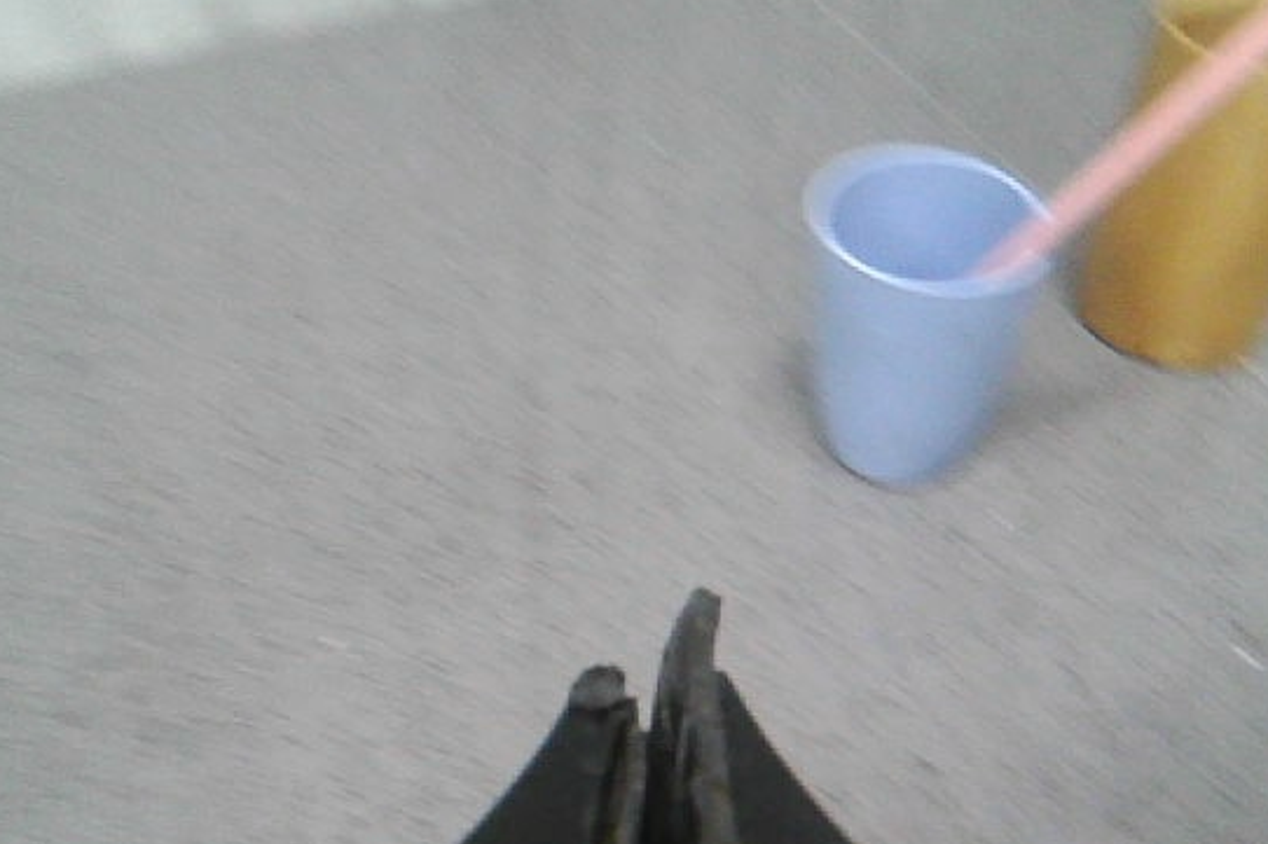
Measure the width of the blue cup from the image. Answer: 7.0 centimetres
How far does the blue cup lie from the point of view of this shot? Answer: 37.8 centimetres
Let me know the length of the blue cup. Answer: 11.9 centimetres
